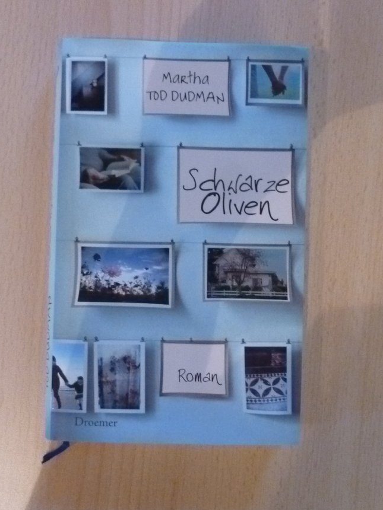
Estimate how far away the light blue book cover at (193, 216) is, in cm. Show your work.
Opposite edges: (180, 41), (170, 443)
Actual size ≈ 22.0 cm
Size in pixels = √((180 − 170)² + (443 − 41)²) = 402 px
Focal length ≈ 570 px
Distance from the camera = focal length × actual size / size in pixels = 570 × 22.0 / 402 = 31.2 cm
